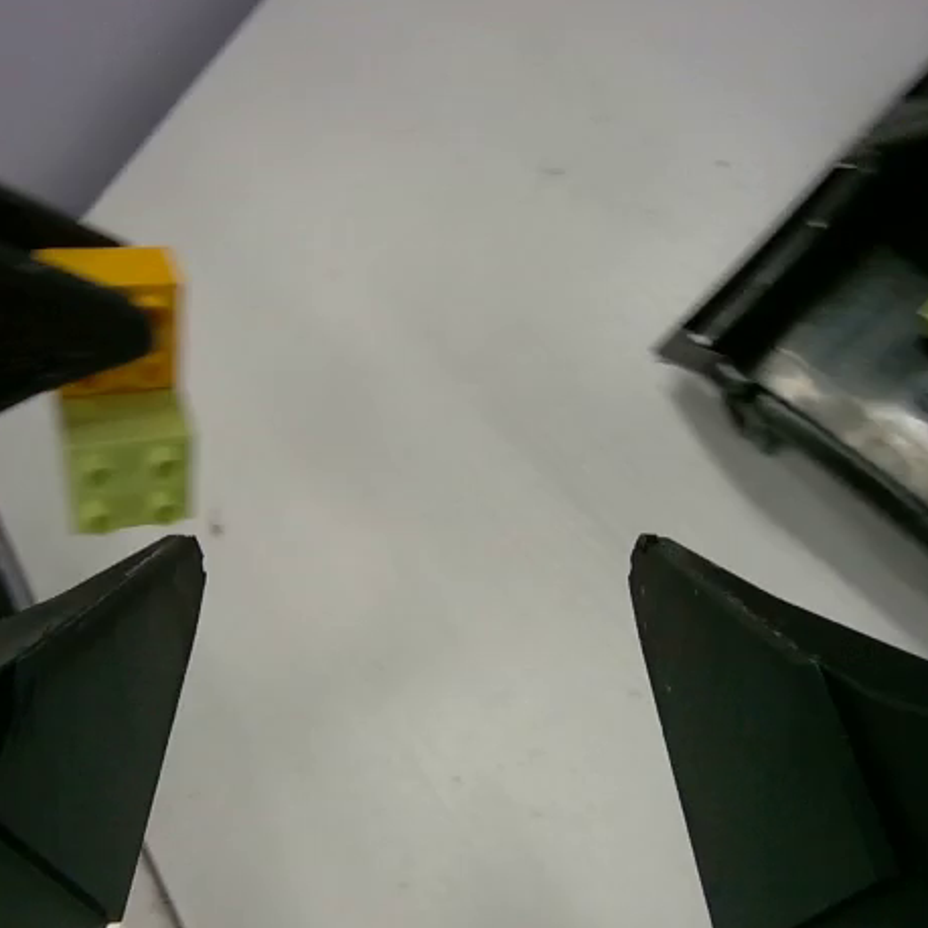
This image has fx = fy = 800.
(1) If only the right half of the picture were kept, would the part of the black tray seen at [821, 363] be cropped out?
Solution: no
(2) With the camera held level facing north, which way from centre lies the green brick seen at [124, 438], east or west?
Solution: west
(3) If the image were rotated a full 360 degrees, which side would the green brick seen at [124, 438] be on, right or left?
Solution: left
